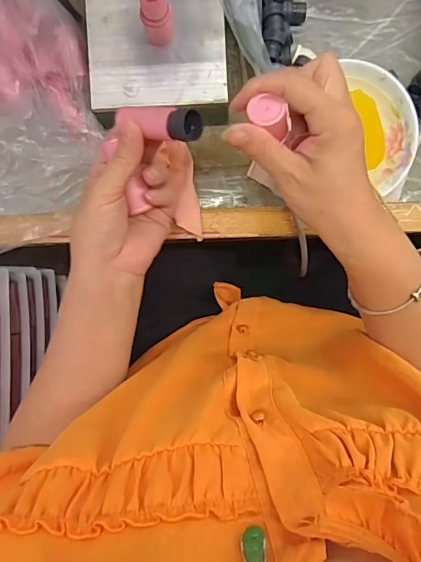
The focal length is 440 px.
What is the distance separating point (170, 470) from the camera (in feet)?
0.75

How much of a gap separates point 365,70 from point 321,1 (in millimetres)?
87

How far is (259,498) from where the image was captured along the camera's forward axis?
223 mm

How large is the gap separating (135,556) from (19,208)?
333mm

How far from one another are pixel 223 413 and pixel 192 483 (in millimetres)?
57

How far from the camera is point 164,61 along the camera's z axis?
0.40m

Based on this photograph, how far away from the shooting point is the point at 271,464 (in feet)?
0.77

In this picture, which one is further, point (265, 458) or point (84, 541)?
point (265, 458)

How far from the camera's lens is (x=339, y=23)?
1.456 feet

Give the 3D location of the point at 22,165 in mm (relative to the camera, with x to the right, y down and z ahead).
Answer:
(-184, -113, 443)

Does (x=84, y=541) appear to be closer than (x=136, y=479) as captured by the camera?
Yes

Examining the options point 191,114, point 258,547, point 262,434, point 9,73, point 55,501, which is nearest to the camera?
point 258,547

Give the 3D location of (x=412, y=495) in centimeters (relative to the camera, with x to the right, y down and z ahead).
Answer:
(9.7, 10.3, 20.5)

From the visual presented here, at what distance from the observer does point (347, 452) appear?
0.744 feet

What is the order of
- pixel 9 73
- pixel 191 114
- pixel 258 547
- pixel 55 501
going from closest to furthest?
pixel 258 547 → pixel 55 501 → pixel 191 114 → pixel 9 73

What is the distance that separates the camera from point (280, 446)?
0.815 ft

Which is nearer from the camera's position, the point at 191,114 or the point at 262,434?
the point at 262,434

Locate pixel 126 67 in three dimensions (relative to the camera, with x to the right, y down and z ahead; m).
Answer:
(-0.074, -0.189, 0.402)

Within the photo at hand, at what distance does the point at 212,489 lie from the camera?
222 mm

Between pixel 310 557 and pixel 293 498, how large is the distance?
30 millimetres

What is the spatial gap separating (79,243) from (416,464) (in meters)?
0.26

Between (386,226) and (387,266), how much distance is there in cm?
2.8

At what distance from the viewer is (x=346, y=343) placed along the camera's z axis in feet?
1.41
